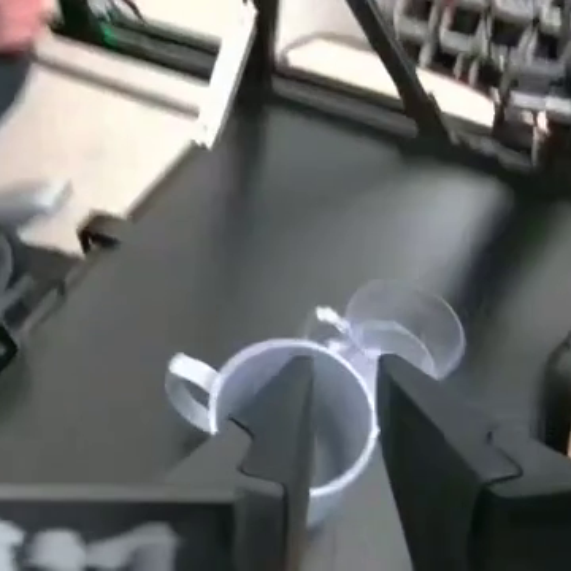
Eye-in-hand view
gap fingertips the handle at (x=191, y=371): 18.8 cm.
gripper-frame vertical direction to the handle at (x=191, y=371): Down.
